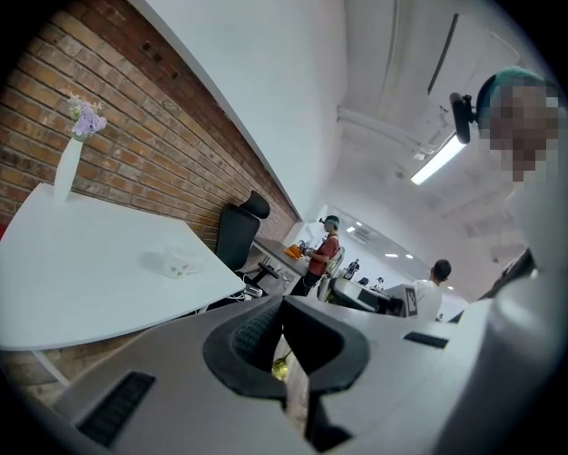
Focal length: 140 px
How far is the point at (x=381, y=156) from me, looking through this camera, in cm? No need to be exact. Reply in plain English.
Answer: The point at (x=381, y=156) appears at a camera distance of 216 centimetres.
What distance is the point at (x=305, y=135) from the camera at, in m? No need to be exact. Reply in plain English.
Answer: The z-distance from the camera to the point at (x=305, y=135) is 1.25 metres.
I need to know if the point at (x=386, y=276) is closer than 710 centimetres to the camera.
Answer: yes
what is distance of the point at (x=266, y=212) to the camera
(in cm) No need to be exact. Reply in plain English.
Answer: The point at (x=266, y=212) sits 126 centimetres from the camera.
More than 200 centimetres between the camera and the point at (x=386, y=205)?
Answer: yes
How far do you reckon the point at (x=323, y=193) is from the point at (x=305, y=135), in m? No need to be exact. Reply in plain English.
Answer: In the real scene, the point at (x=323, y=193) and the point at (x=305, y=135) are separated by 2.23 metres, point to point.
